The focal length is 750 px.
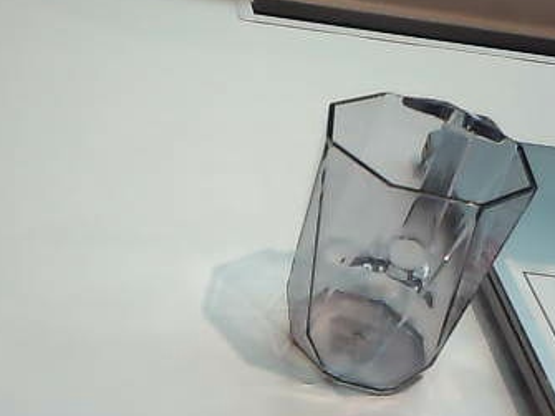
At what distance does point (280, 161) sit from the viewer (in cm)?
45.4

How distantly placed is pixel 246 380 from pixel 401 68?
1.242 feet

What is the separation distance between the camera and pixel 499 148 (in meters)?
0.296

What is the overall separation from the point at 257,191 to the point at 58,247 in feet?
0.394

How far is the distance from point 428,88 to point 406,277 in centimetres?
34.4

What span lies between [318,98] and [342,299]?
26.9 centimetres

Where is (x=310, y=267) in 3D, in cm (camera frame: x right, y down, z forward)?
(1.3, 2.4, 30.4)

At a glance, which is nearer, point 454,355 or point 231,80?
point 454,355

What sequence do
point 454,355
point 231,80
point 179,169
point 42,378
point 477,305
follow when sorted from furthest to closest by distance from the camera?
point 231,80 → point 179,169 → point 477,305 → point 454,355 → point 42,378

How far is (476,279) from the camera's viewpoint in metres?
0.285

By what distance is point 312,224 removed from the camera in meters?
0.295

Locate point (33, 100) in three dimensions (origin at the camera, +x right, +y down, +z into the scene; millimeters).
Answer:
(-150, -66, 456)

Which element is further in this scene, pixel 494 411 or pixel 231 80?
pixel 231 80

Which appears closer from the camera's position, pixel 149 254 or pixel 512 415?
pixel 512 415

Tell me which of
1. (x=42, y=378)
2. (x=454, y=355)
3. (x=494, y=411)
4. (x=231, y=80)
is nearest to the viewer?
(x=42, y=378)

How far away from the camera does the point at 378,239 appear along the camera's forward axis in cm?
27.5

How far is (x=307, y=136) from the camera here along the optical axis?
1.602ft

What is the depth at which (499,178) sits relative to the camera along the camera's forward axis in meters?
0.293

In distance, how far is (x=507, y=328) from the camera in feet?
1.141

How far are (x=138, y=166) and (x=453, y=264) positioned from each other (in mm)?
207

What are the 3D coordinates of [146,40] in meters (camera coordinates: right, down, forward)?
(-0.100, -0.128, 0.564)

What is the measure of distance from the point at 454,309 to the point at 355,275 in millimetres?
39

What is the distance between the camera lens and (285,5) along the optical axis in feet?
2.267
